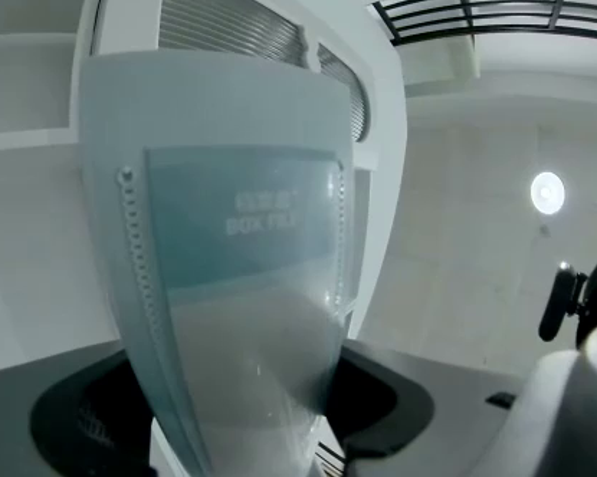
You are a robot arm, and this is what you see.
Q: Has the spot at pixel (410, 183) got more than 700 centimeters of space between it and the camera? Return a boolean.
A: false
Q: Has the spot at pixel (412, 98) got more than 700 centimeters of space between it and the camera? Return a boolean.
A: false
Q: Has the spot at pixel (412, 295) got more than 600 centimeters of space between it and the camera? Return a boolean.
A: false
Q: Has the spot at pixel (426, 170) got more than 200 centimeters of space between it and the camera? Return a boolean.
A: true
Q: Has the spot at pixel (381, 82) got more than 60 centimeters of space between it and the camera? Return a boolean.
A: true
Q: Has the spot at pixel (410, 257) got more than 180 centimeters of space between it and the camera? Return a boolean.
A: true
